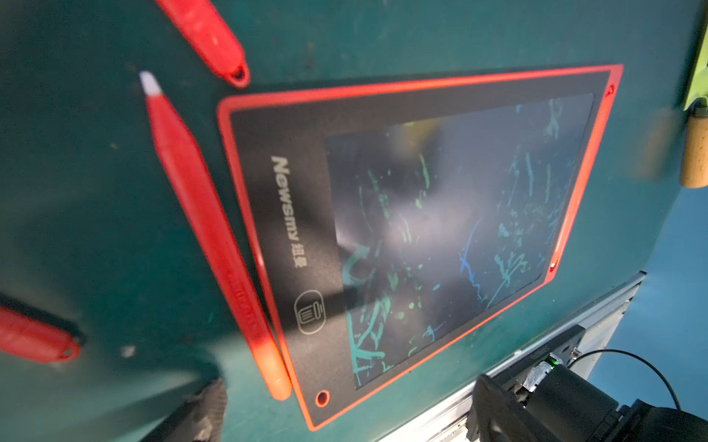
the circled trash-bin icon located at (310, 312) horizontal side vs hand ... Left.
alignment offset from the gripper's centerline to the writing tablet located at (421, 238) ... Right 0.03 m and up 0.04 m.
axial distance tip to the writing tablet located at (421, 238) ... 0.04 m.
